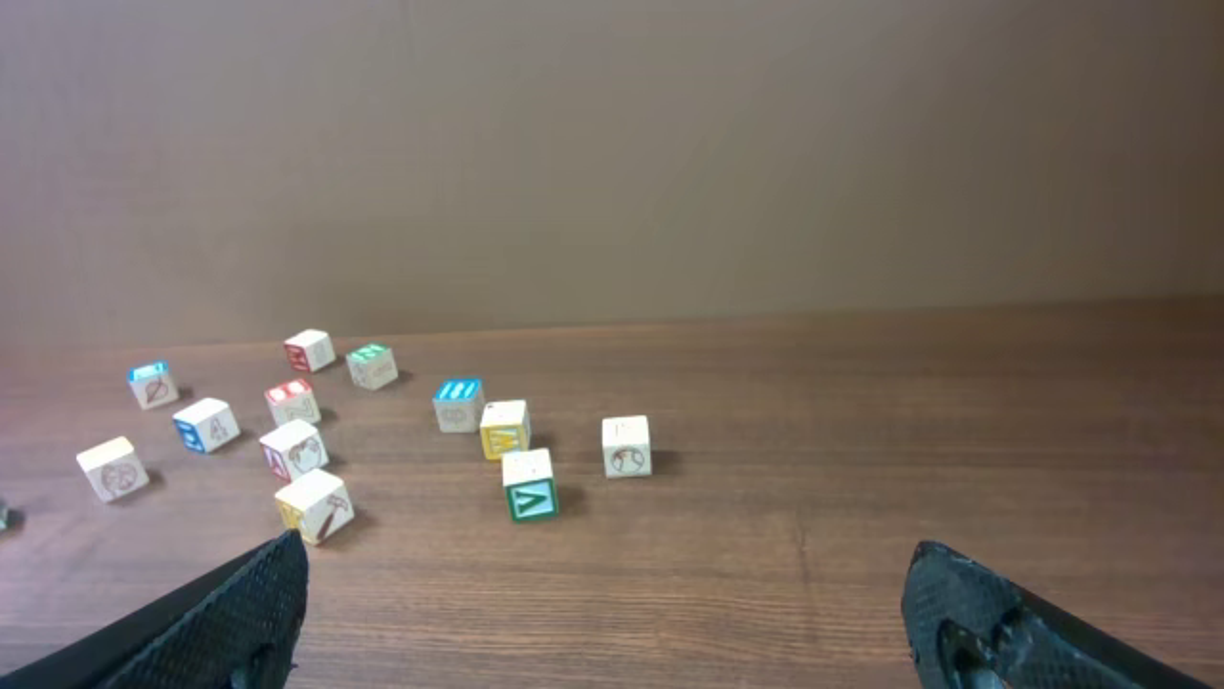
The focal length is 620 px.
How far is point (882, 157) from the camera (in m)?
0.542
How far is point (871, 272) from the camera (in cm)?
58.8
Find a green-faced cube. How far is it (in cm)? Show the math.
Location: (528, 485)
Endpoints: (523, 452), (535, 520)
Size in the image = √((535 − 523)² + (520 − 452)²) = 69 px
Actual size ≈ 4.1 cm
Distance = focal length × actual size ÷ size in the image = 620 × 4.1 ÷ 69 = 36.8 cm
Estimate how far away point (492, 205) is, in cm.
59.2
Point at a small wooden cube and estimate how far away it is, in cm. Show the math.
Location: (312, 500)
Endpoints: (288, 525), (343, 484)
Size in the image = √((343 − 288)² + (525 − 484)²) = 69 px
Actual size ≈ 3.9 cm
Distance = focal length × actual size ÷ size in the image = 620 × 3.9 ÷ 69 = 35.0 cm
